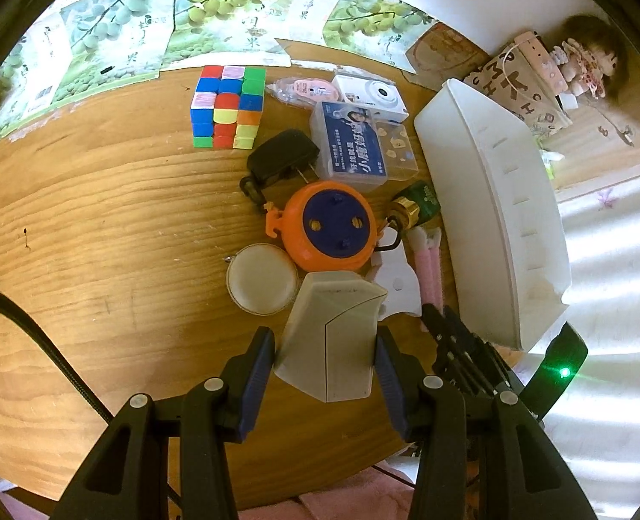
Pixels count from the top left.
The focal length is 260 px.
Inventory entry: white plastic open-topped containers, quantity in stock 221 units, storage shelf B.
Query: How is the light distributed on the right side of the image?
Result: The right side is brightly lit, with pale bands of light falling across the white surface there.
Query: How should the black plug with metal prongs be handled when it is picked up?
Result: It should be grasped by its plastic body, avoiding strain on the prongs and the cord.
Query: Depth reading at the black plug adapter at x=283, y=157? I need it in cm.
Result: 19.8 cm
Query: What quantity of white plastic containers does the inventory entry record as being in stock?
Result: 221 units
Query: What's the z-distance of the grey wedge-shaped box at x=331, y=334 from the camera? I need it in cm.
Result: 10.1 cm
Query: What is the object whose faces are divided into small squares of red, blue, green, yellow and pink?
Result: It is a puzzle cube with multicoloured faces.
